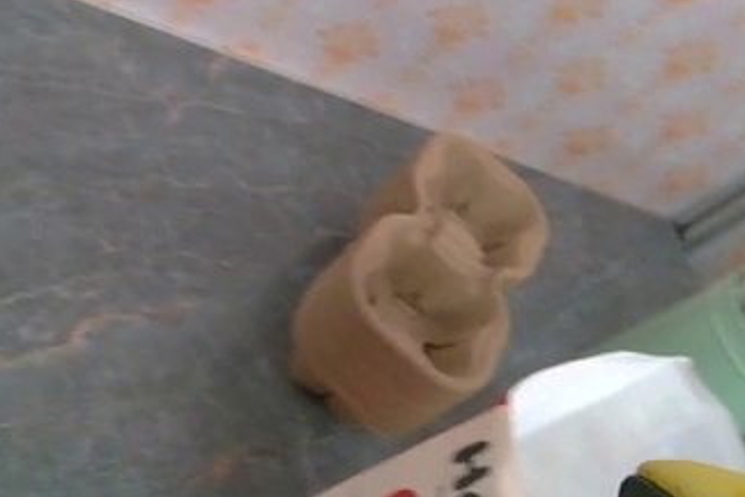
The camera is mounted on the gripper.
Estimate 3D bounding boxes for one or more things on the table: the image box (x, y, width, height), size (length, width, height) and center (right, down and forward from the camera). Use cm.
- brown cardboard cup holder: [292, 212, 218, 223], [11.8, 10.7, 10.9], [0.2, 5.5, 58.5] cm

